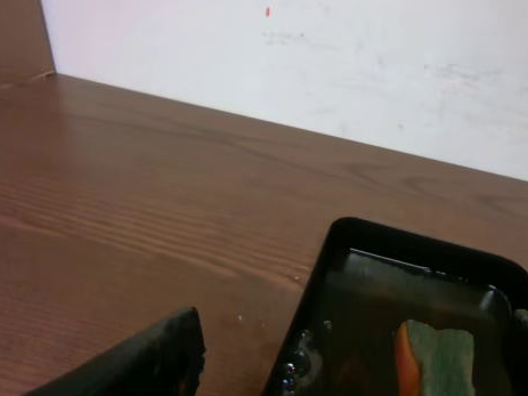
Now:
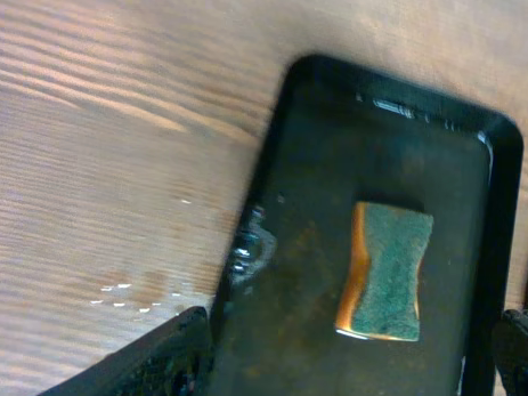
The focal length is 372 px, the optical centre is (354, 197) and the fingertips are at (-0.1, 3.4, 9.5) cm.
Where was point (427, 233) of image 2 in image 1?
[470, 347]
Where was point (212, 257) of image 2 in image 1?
[256, 382]
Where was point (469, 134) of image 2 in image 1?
[481, 285]
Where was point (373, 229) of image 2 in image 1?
[419, 343]
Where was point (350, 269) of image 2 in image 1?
[400, 391]
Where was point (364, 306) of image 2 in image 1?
out of view
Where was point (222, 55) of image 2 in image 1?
[276, 234]
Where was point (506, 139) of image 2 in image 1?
[515, 277]
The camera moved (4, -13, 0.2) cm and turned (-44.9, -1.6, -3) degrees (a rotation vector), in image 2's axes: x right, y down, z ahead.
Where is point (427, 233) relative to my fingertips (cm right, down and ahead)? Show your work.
In image 1: (470, 347)
Lens distortion: small
With the camera's turn undone = (470, 347) rotated by (44.9, 1.6, 3) degrees = (482, 46)
Parallax in y = 46 - 233 = -187 px
Pixels from centre = 46 - 197 = -151 px
Depth = (focal length * move down - pixels from centre * move ahead) / parallax = (372 * (-13) - (-151) * 0.2) / (-187) = (-4836 - (-30.2)) / (-187) = -4805.8 / (-187) = 25.7 cm
Right of the camera = (x - centre x) * depth / focal length = (427 - 354) * 25.7 / 372 = 5.0 cm
Down from the camera = (y - centre y) * depth / focal length = (233 - 197) * 25.7 / 372 = 2.5 cm
Offset = (right, down, depth) - fingertips = (5.0, 2.5, 25.7) - (-0.1, 3.4, 9.5) = (5.1, -0.9, 16.2) cm
Between the fingers? no
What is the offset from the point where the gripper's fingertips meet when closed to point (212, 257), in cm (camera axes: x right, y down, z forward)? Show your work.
In image 1: (256, 382)
Lens distortion: small
With the camera's turn undone = (256, 382) rotated by (44.9, 1.6, 3) degrees = (271, 68)
Parallax in y = 68 - 257 = -189 px
Pixels from centre = 68 - 197 = -129 px
Depth = (focal length * move down - pixels from centre * move ahead) / parallax = (372 * (-13) - (-129) * 0.2) / (-189) = (-4836 - (-25.8)) / (-189) = -4810.2 / (-189) = 25.5 cm
Right of the camera = (x - centre x) * depth / focal length = (212 - 354) * 25.5 / 372 = -9.7 cm
Down from the camera = (y - centre y) * depth / focal length = (257 - 197) * 25.5 / 372 = 4.1 cm
Offset = (right, down, depth) - fingertips = (-9.7, 4.1, 25.5) - (-0.1, 3.4, 9.5) = (-9.6, 0.7, 16.0) cm
Between the fingers? no
